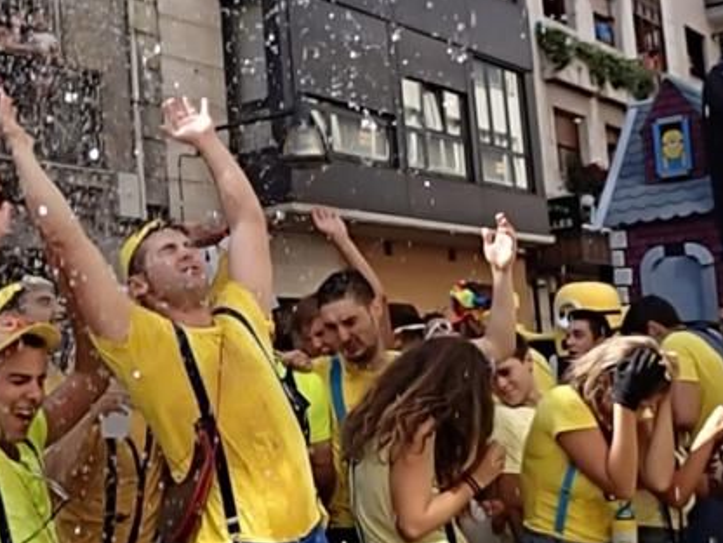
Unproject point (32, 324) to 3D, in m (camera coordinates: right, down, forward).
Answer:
(-0.83, 0.13, 3.08)

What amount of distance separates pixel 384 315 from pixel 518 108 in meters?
17.0

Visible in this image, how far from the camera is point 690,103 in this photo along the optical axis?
14.4 m

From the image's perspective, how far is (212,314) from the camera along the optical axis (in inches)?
123

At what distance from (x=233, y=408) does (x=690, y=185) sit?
1248 centimetres

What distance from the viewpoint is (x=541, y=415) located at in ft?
13.4

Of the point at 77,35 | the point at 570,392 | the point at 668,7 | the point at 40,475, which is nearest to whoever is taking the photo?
the point at 40,475

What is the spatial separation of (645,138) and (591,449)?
1186 cm

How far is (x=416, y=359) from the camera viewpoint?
11.7 feet

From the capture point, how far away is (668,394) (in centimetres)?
402

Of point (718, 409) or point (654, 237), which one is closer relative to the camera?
point (718, 409)

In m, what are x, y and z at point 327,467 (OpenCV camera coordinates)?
(-0.12, 0.67, 4.24)

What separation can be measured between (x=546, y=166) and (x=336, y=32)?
21.5 feet

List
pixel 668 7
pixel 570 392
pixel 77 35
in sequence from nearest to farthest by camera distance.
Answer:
1. pixel 570 392
2. pixel 77 35
3. pixel 668 7

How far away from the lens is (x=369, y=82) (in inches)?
674

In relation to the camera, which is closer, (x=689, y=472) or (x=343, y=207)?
(x=689, y=472)

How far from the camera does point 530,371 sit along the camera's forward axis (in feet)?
17.7

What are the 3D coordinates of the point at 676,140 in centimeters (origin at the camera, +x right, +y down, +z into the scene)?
(376, -157, 1476)

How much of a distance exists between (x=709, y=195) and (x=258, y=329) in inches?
474

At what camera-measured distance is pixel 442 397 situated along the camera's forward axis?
349cm

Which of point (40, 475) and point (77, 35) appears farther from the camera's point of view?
point (77, 35)

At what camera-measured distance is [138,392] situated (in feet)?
9.46

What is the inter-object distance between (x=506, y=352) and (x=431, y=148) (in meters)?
14.2
